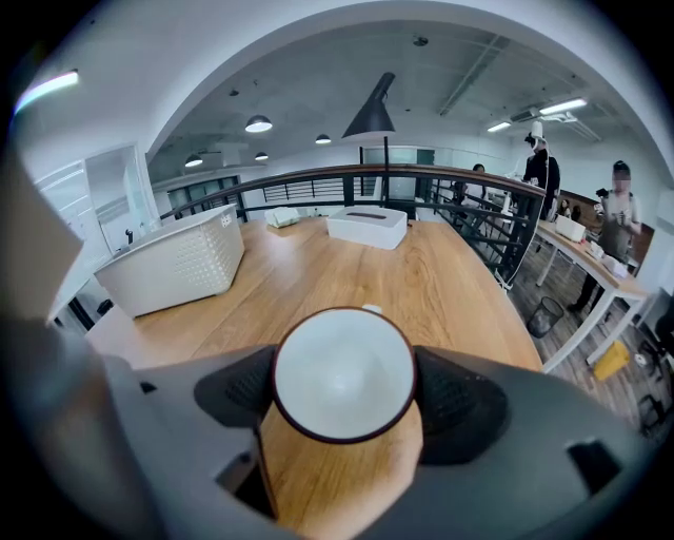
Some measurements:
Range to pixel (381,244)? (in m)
0.384 metres
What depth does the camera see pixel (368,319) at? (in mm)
92 millimetres
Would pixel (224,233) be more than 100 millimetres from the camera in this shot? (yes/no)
Yes
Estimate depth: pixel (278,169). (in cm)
540.8 centimetres
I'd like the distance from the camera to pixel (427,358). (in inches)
2.8 inches
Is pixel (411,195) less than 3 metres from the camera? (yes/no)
No
